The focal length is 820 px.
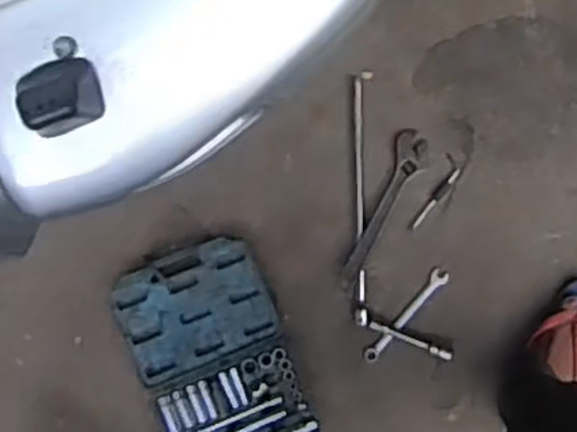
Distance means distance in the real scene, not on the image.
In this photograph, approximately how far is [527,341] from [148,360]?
0.605 m

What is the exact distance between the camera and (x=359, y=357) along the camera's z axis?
132.7 centimetres

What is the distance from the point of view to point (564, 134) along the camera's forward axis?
4.341 feet

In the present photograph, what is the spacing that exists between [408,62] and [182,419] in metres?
0.679

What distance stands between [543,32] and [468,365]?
573 millimetres

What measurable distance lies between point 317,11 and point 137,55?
0.547 ft

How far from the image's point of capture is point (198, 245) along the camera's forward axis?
137.6cm

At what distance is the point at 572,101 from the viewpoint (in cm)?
132.6

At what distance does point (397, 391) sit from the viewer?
131.9 centimetres

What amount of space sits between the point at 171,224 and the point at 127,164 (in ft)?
1.989

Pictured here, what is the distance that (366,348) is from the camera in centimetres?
132.9

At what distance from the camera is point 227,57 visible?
0.792 m

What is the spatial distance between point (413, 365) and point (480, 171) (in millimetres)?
339

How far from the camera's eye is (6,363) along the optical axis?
1398 millimetres

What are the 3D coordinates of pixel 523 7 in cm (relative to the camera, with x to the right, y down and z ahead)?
(39.9, -35.5, 134.6)

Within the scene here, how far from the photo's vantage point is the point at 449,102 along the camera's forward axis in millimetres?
1354

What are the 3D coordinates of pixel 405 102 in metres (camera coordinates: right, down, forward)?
(0.199, -0.189, 1.359)

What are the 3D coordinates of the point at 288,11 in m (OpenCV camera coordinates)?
(0.004, -0.191, 0.776)
